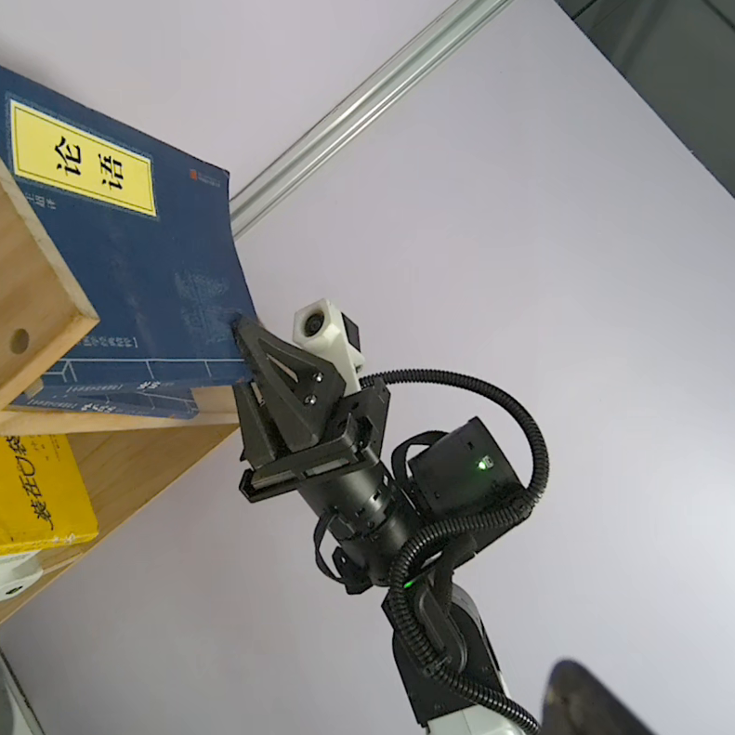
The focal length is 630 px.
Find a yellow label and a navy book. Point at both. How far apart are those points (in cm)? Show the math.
Yellow label: at (61, 157), depth ≈ 29.0 cm
Navy book: at (129, 203), depth ≈ 32.2 cm
Gap across the image ≈ 2.7 cm
Depth gap = 32.2 - 29.0 = 3.2 cm
Total distance = √(gap across the image² + depth gap²) = √(2.7² + 3.2²) = 4.2 cm
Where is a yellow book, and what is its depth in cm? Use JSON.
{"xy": [6, 502], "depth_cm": 36.5}
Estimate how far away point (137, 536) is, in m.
0.776
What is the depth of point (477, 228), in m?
0.716
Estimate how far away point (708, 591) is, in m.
0.637
